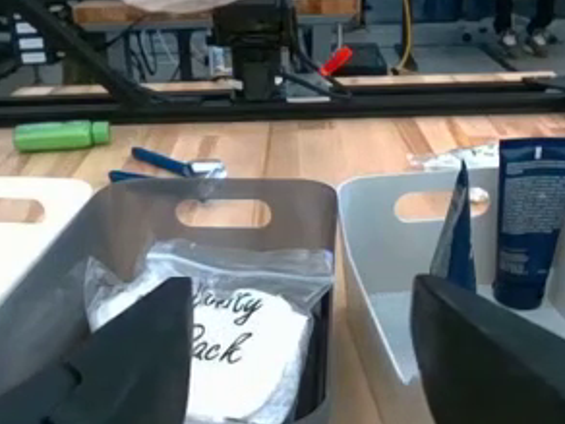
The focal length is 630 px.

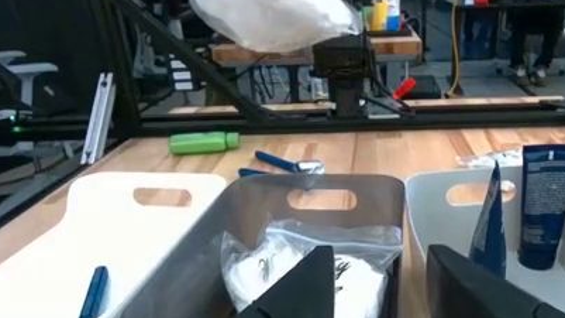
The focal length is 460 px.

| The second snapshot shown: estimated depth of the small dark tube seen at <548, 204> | 0.328 m |
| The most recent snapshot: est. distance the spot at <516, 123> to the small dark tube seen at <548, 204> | 0.403 m |
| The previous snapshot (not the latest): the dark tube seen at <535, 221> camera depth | 0.362 m |
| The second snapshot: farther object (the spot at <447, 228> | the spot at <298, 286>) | the spot at <447, 228> |
